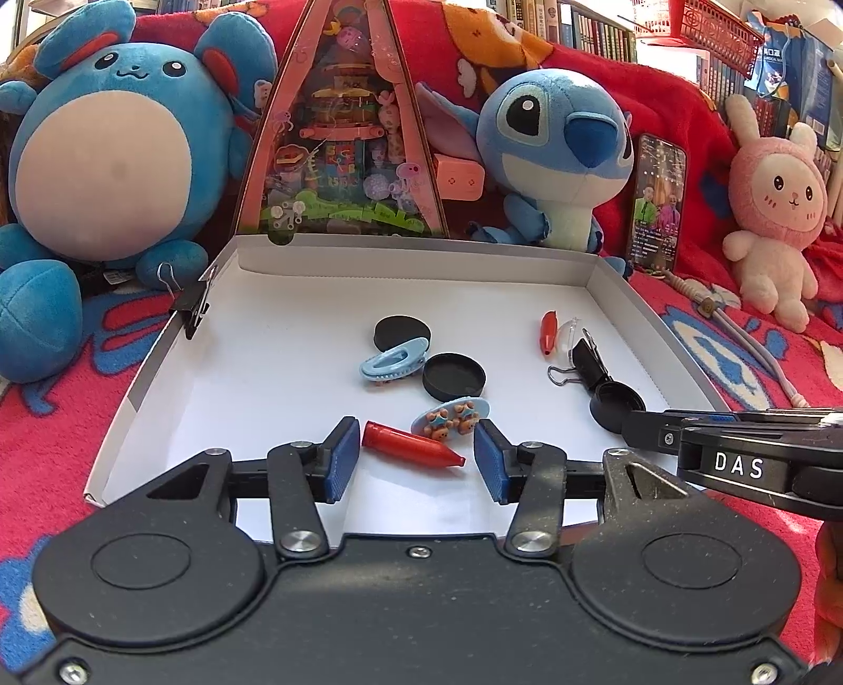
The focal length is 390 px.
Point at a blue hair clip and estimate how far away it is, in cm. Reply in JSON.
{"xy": [393, 361], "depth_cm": 20.2}
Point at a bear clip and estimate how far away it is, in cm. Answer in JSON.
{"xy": [451, 417], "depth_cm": 17.3}
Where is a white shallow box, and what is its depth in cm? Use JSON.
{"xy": [158, 364], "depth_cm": 15.6}
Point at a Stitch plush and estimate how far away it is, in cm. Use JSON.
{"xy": [559, 158], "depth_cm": 25.8}
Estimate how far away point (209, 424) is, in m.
0.162
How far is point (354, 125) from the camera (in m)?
0.253
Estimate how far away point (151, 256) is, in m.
0.240
